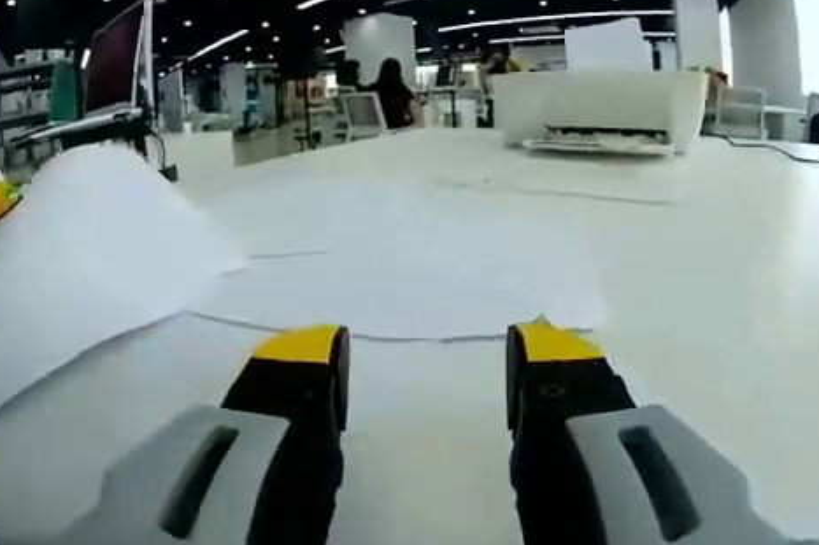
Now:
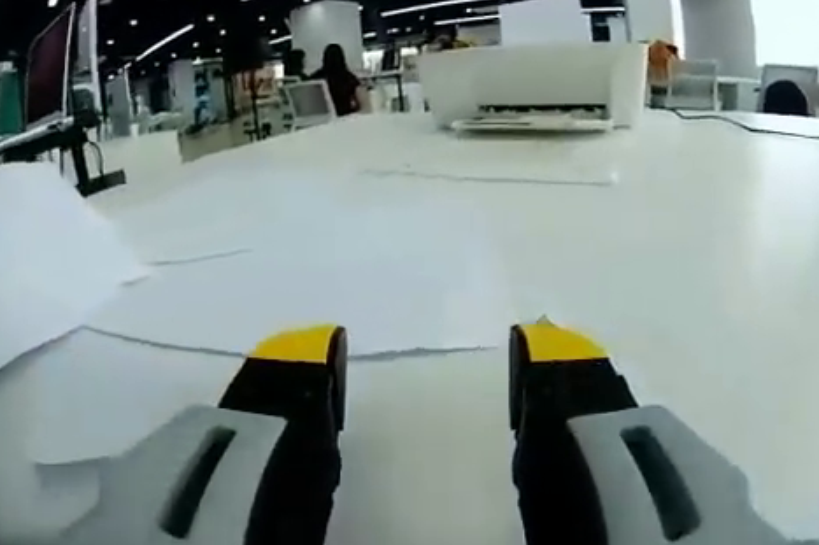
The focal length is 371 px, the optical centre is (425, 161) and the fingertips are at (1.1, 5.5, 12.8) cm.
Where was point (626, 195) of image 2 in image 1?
[677, 217]
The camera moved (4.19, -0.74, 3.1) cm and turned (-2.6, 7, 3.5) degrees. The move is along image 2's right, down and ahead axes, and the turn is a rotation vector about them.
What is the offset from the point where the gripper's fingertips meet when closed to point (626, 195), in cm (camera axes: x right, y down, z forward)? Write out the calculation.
In image 1: (677, 217)
Lens distortion: too large to triangulate
Depth ≈ 28.6 cm
Right of the camera ≈ 17.4 cm
Down from the camera ≈ 2.9 cm
From the fingertips = (right, down, depth) - fingertips = (17.4, 2.9, 28.6) - (1.1, 5.5, 12.8) = (16.3, -2.6, 15.8) cm
Would the fingertips close on that exact spot? no
